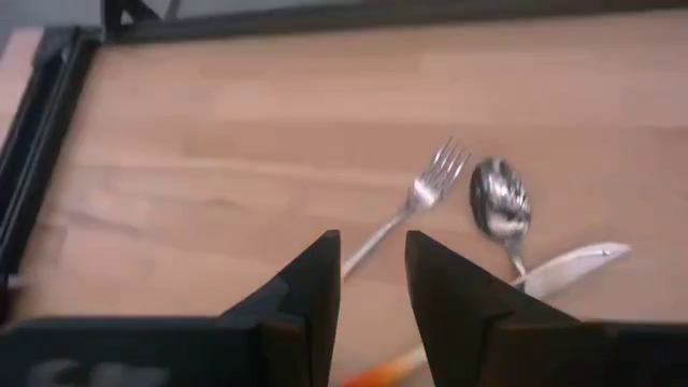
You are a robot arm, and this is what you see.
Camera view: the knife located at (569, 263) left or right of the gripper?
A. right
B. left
A.
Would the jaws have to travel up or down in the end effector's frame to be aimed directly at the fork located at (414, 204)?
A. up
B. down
B.
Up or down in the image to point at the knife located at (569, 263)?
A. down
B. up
A.
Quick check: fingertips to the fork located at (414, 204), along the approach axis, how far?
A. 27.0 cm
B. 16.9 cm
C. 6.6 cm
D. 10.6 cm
B.
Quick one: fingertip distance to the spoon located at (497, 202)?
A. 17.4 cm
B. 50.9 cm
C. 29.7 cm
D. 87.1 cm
A.
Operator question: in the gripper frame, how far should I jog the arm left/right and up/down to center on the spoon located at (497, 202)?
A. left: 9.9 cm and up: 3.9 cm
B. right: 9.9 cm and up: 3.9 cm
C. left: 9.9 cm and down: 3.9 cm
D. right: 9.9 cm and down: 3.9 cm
D.
